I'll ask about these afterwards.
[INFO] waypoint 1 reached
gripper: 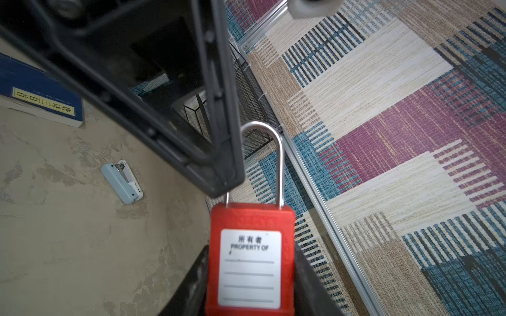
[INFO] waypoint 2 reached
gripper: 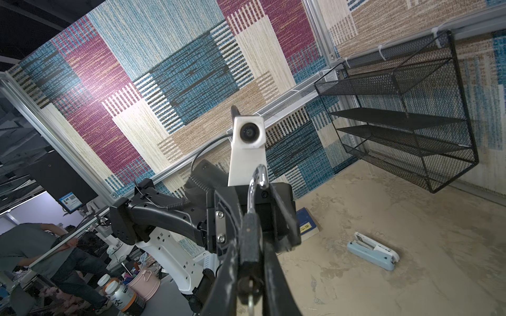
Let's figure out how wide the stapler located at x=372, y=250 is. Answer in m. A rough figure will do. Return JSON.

{"estimate_m": 0.05}

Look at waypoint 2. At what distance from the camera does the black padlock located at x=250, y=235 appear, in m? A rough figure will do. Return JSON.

{"estimate_m": 0.09}

